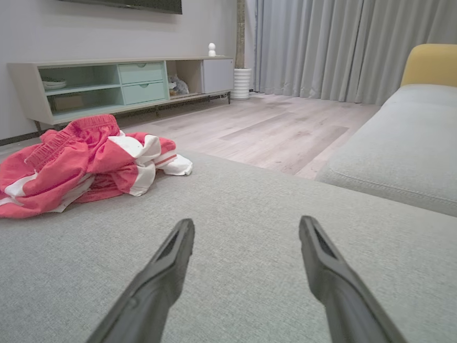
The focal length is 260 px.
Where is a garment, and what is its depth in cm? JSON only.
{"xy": [69, 166], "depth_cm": 33.0}
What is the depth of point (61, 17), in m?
1.832
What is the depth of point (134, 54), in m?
2.375
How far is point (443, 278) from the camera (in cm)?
23.3
